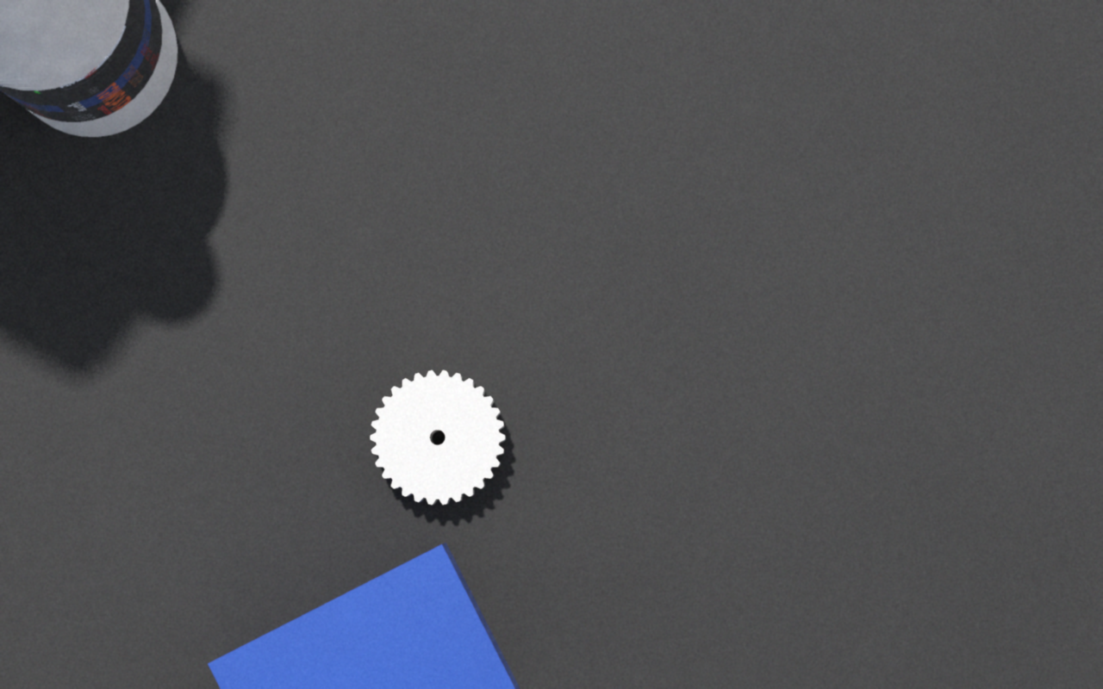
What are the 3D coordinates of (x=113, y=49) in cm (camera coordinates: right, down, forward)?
(-13.8, -9.3, 88.1)

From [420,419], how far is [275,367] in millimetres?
59

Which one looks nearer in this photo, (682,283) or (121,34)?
(121,34)

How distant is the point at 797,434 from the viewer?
98.9 cm

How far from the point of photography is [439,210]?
0.993 m

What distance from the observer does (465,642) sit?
946mm

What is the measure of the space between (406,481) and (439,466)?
1.3cm

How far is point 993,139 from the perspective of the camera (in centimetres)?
99.5

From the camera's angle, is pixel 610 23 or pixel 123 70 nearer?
pixel 123 70

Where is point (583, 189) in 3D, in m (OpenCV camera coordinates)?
(0.011, -0.055, 0.993)

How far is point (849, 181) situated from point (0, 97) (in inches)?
11.89

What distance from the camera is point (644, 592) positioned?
98.6 cm

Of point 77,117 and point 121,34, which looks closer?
point 121,34

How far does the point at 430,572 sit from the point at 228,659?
0.074 m

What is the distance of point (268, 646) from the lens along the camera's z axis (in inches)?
37.24

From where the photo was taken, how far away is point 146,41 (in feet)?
3.036

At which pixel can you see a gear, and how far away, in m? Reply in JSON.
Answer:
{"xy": [416, 430], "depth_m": 0.969}

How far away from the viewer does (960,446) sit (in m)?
0.989
